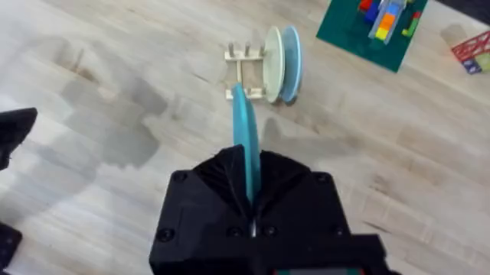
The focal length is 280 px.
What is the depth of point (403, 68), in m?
0.51
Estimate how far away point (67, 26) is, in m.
0.50
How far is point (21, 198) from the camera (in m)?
0.48
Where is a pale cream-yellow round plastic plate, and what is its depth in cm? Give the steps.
Position in the image: (274, 67)
Endpoints: (273, 27), (273, 101)
Apparent span = 101 − 27 = 74 px
Physical span ≈ 11.1 cm
Distance from the camera = focal length × physical span / apparent span = 280 × 11.1 / 74 = 42.0 cm
